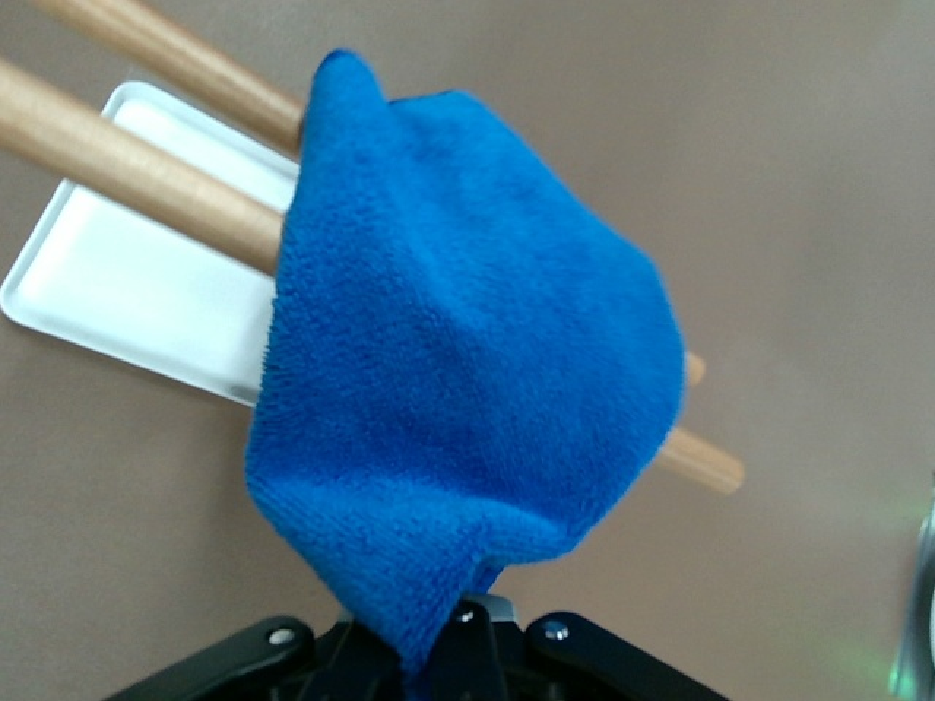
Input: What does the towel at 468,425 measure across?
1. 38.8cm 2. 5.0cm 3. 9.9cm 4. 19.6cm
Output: 3
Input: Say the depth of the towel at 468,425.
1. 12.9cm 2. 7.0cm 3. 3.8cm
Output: 1
